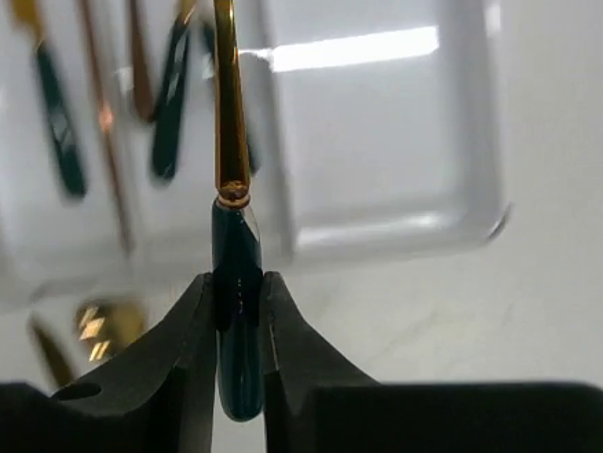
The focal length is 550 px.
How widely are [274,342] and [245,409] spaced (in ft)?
0.156

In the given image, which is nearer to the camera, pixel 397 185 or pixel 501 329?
pixel 397 185

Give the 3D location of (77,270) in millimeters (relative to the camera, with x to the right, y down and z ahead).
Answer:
(-124, 25, 294)

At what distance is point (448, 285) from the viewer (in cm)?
31.8

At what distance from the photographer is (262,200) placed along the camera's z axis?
29.6 cm

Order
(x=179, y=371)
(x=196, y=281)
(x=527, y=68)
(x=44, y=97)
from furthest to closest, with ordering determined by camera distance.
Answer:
(x=527, y=68), (x=44, y=97), (x=196, y=281), (x=179, y=371)

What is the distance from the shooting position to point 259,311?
13.0 cm

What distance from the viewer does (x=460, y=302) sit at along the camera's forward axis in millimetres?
321

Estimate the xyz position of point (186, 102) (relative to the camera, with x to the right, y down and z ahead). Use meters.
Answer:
(-0.060, -0.065, 0.281)

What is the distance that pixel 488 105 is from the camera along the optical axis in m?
0.294

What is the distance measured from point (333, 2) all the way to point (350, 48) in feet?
0.083

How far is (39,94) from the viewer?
27.5 centimetres

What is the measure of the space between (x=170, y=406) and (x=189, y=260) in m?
0.233

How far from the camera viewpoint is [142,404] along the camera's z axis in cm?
6.3

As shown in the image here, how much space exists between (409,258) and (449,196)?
4.1 centimetres

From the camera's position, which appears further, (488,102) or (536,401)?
(488,102)

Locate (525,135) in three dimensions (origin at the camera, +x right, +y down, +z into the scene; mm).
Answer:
(122, -50, 305)

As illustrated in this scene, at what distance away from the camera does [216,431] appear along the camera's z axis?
323mm

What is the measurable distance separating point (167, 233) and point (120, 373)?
0.723 feet

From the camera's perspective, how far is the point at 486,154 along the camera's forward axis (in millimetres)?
300

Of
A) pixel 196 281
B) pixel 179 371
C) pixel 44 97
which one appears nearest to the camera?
pixel 179 371

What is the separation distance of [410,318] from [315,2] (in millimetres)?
182

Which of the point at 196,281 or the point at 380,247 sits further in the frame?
the point at 380,247
